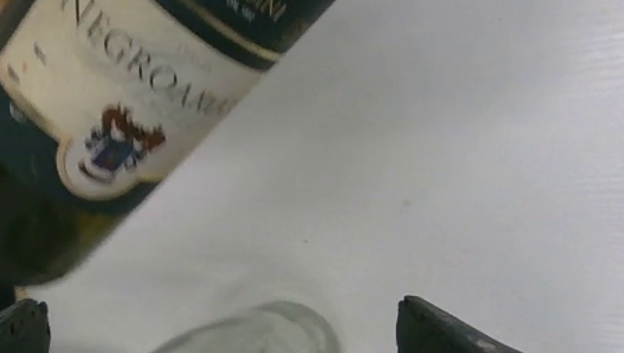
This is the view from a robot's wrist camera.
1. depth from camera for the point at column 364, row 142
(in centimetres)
~41.4 cm.
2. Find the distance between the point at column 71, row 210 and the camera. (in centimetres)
~17.4 cm.
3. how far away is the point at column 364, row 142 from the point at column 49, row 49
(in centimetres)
~27.8 cm.
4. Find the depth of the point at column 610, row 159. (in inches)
~14.6 in.
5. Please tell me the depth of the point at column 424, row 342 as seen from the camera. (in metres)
~0.129 m.
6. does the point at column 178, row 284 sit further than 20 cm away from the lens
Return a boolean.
True
